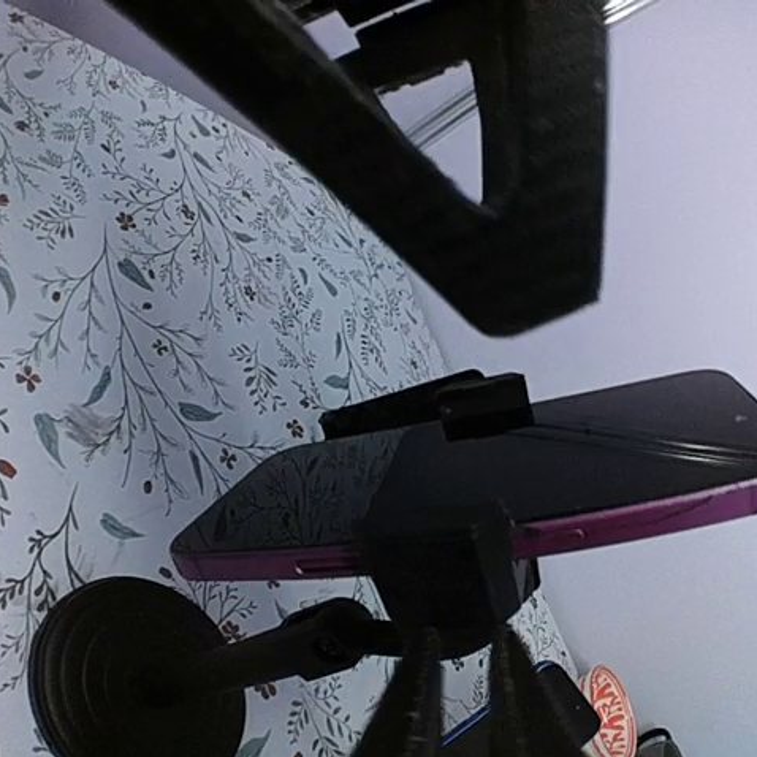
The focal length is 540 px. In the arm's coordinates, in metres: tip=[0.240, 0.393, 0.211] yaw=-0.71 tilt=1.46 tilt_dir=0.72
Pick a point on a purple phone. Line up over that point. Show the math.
Purple phone: at (680, 452)
Spot straight below the gripper: (105, 730)
Error right in the image ≈ 0.005 m
Error up in the image ≈ 0.027 m
Image right, in the arm's axes = (cos(yaw), sin(yaw)) = (cos(-0.71), sin(-0.71)) = (0.758, -0.652)
Image up, in the arm's axes = (-sin(yaw), cos(yaw)) = (0.652, 0.758)
Move = error right × image right + error up × image up = 0.005 × (0.758, -0.652) + 0.027 × (0.652, 0.758) = (0.021, 0.017) m
New position = tip + move = (0.240, 0.393) + (0.021, 0.017) = (0.261, 0.410) m
Length of the move = √(0.021² + 0.017²) = 0.027 m
Lined up already (within 0.02 m)? 0.027 ≥ 0.02, so no
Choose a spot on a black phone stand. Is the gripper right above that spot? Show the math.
Black phone stand: at (133, 673)
Spot straight below the gripper: (105, 730)
Error right in the image ≈ 0.005 m
Error up in the image ≈ 0.032 m
Image right, in the arm's axes = (cos(yaw), sin(yaw)) = (cos(-0.71), sin(-0.71)) = (0.758, -0.652)
Image up, in the arm's axes = (-sin(yaw), cos(yaw)) = (0.652, 0.758)
Move = error right × image right + error up × image up = 0.005 × (0.758, -0.652) + 0.032 × (0.652, 0.758) = (0.025, 0.021) m
New position = tip + move = (0.240, 0.393) + (0.025, 0.021) = (0.265, 0.414) m
Length of the move = √(0.025² + 0.021²) = 0.033 m
Lined up (within 0.02 m)? 0.033 ≥ 0.02, so no
